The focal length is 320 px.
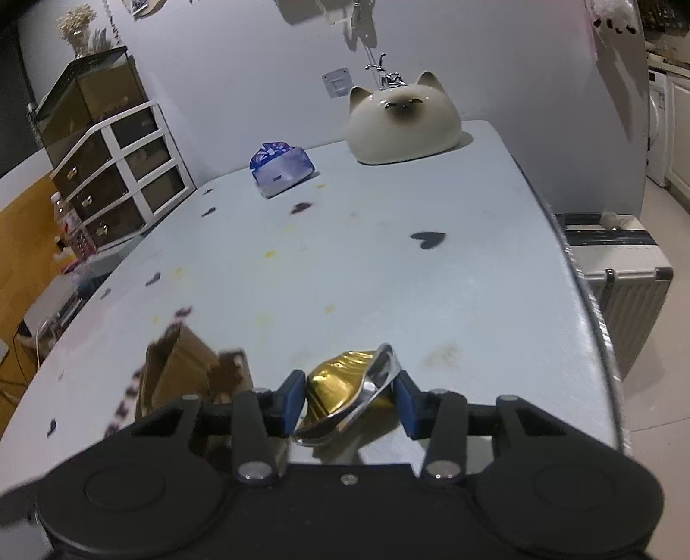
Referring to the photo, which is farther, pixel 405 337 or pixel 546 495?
pixel 405 337

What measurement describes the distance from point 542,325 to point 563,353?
0.024 meters

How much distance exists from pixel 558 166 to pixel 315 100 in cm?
52.8

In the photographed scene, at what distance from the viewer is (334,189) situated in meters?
0.415

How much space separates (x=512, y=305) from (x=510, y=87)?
524 millimetres

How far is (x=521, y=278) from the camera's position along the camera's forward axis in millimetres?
203

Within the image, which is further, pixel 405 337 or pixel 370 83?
pixel 370 83

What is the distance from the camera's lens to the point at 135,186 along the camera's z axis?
58.8 centimetres

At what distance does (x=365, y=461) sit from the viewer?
0.145 meters

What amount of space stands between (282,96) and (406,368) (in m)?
0.644

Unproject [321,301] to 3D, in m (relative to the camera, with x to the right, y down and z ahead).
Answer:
(-0.024, 0.001, 0.248)

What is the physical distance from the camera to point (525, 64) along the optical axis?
413 millimetres

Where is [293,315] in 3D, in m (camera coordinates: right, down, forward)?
(-0.045, 0.013, 0.245)

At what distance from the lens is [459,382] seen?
6.42 inches

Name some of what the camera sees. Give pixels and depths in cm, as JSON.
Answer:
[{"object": "ribbed suitcase", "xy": [621, 284], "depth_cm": 42.6}]

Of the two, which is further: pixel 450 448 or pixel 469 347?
pixel 469 347

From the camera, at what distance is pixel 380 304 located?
0.744ft

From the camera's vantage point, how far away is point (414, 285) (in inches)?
9.10
